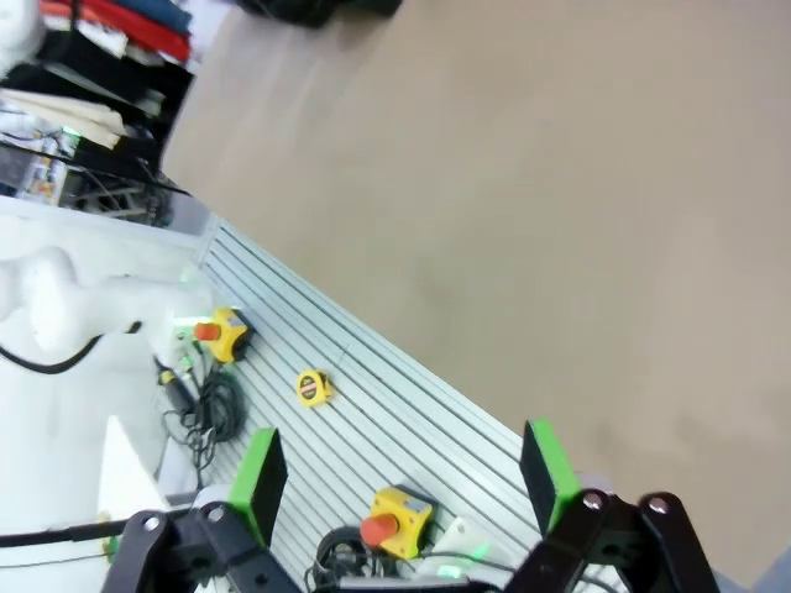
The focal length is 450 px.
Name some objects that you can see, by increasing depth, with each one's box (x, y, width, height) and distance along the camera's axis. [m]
coiled black cable: [303, 526, 95, 66], 0.633 m
yellow tape measure: [297, 369, 35, 37], 0.707 m
coiled black cable: [162, 362, 83, 127], 0.843 m

